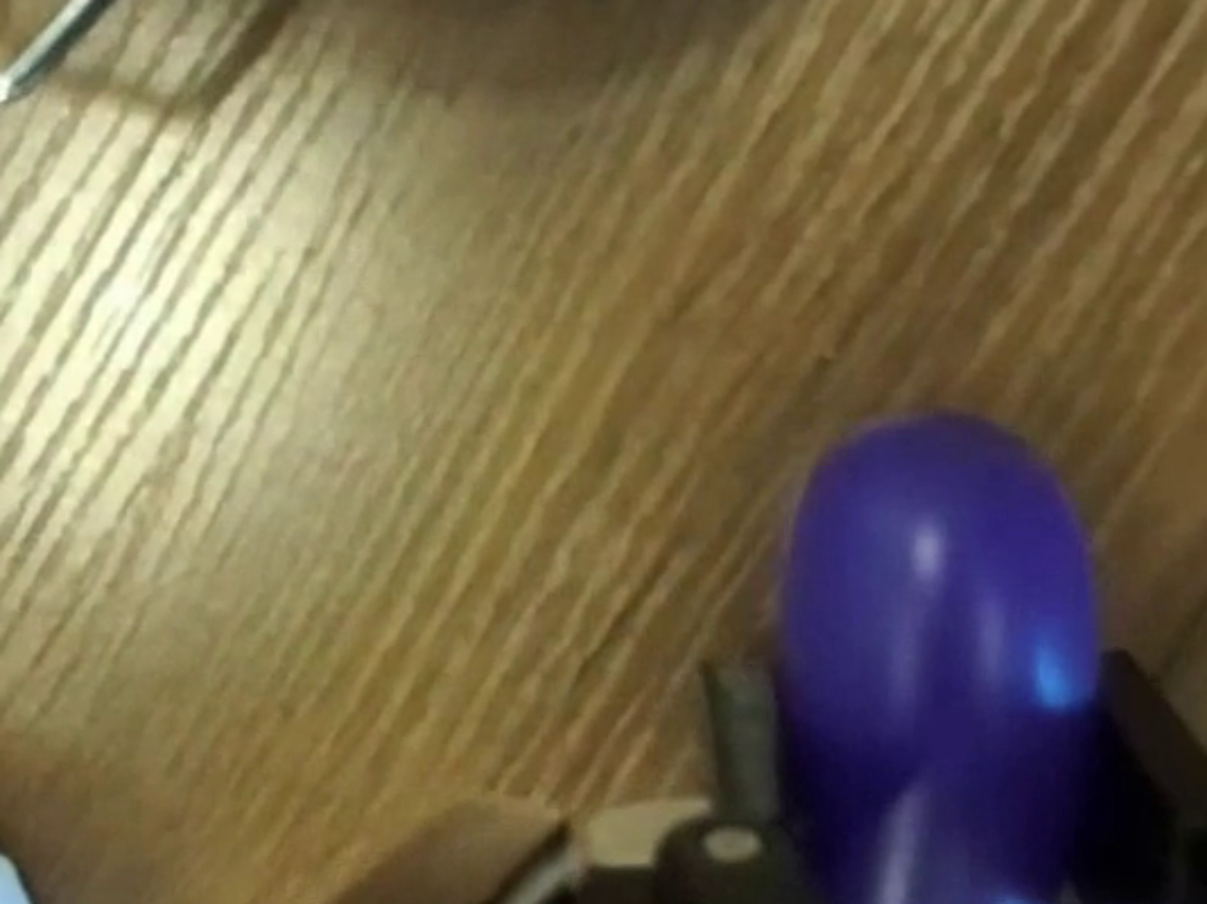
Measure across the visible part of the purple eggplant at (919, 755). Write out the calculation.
Physical size ~ 2.8 cm
Edge pixels: (783, 755), (1092, 755)
Size in the image = 1092 - 783 = 309 px
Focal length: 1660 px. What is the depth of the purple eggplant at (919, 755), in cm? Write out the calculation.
Depth = focal length * physical size / size in the image = 1660 * 2.8 / 309 = 15.0 cm
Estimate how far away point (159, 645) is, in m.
0.188
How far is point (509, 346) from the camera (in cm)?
17.6
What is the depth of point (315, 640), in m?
0.186
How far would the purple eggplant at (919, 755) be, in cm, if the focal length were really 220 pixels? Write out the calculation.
Depth = focal length * physical size / size in the image = 220 * 2.8 / 309 = 2.0 cm
